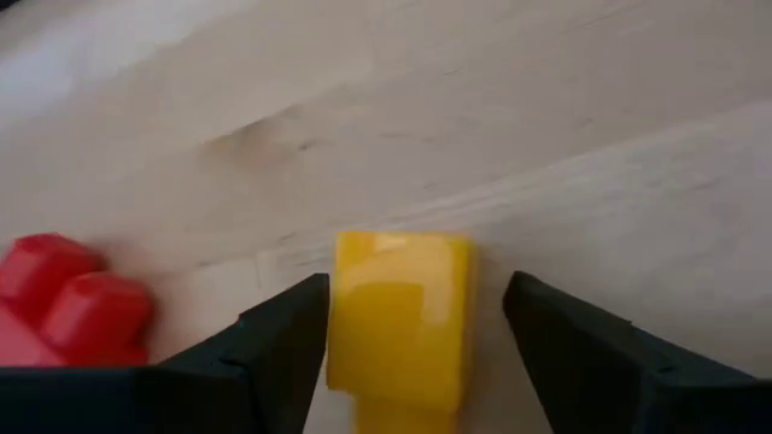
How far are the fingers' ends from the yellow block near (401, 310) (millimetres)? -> 17
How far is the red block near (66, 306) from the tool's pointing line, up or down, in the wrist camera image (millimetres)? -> 15 down
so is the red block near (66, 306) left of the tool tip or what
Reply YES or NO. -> YES
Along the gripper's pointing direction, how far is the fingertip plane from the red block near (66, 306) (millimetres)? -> 12
